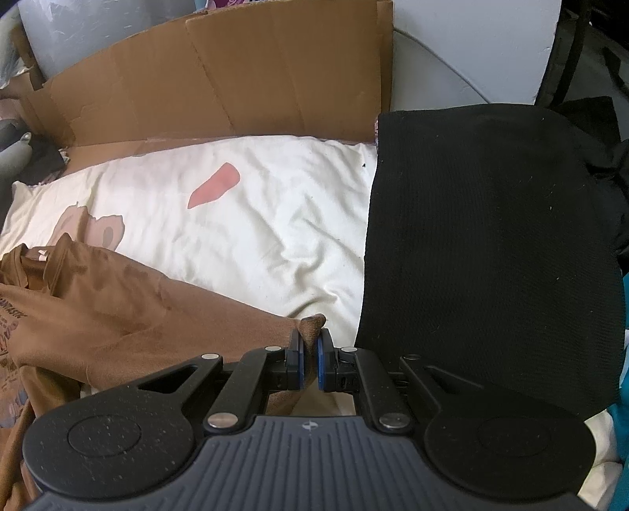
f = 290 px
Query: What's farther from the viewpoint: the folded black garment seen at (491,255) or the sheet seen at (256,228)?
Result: The sheet
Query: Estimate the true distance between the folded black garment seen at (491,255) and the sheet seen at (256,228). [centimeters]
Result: 22.5 centimeters
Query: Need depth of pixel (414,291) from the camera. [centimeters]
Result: 17.0 centimeters
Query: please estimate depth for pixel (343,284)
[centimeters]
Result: 26.0 centimeters
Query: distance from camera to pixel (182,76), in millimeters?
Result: 311 millimeters
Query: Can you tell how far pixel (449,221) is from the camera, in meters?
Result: 0.172 meters
